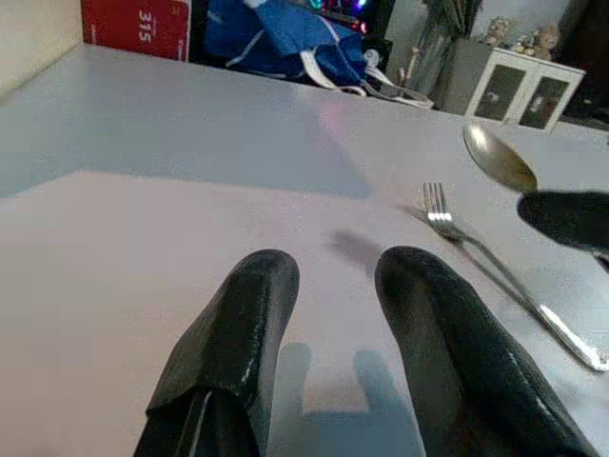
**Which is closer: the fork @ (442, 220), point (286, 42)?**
the fork @ (442, 220)

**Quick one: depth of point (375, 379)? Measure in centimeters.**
roughly 15.1 cm

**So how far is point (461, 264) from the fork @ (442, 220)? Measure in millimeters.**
roughly 48 mm

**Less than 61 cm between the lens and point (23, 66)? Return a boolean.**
true

